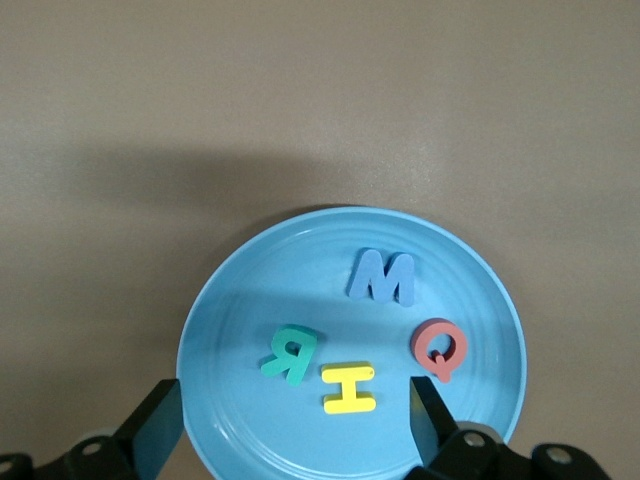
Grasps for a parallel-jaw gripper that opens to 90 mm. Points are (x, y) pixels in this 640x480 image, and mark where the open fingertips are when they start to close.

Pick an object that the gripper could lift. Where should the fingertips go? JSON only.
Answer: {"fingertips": [[275, 389], [305, 314]]}

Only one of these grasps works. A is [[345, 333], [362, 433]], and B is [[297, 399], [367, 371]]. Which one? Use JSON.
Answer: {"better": "A", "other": "finger_hits_object"}

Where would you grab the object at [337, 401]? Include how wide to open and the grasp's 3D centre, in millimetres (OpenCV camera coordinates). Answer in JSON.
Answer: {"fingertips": [[345, 342], [354, 425]], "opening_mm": 55, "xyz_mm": [17, 88, 235]}

